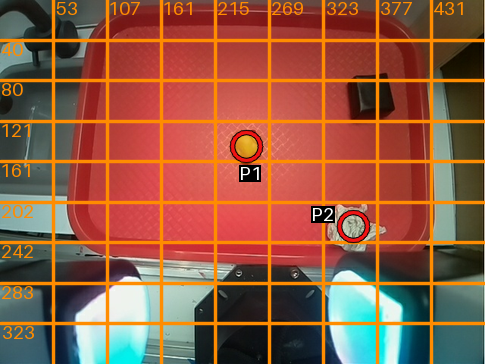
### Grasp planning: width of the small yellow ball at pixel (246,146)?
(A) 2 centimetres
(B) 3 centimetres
B

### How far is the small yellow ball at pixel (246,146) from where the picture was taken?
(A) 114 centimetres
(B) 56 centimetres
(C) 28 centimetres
C

